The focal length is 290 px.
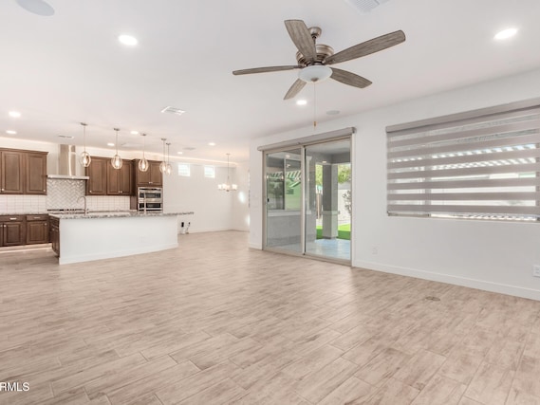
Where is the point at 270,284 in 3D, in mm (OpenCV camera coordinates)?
(-3, 1215, 4328)

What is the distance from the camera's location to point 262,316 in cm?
311

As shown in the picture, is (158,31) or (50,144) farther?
(50,144)

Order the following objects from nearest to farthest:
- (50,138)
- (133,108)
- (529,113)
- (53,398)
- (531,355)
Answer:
(53,398), (531,355), (529,113), (133,108), (50,138)

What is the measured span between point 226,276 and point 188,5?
3713 mm

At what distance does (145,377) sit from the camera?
2.02m

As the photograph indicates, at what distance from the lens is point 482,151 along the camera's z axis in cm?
412

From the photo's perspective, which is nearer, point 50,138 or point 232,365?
point 232,365

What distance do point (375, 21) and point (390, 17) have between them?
12cm

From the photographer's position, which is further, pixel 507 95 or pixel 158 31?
pixel 507 95

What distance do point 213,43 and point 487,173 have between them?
3.93m

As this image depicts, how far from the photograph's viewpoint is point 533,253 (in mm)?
3679

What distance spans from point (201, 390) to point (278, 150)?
574cm

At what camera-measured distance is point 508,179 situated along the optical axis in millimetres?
3888

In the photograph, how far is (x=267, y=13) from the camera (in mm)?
2469

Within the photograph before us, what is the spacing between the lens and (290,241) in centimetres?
688

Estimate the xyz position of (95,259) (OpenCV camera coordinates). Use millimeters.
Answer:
(-3622, 1182, 5976)

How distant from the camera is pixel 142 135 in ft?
22.9

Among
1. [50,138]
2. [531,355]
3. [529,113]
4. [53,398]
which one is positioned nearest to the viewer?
[53,398]

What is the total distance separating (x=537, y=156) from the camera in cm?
366

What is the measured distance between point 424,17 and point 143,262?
580cm

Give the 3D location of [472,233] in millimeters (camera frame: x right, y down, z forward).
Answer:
(2849, 443, 4149)

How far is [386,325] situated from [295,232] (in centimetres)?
395
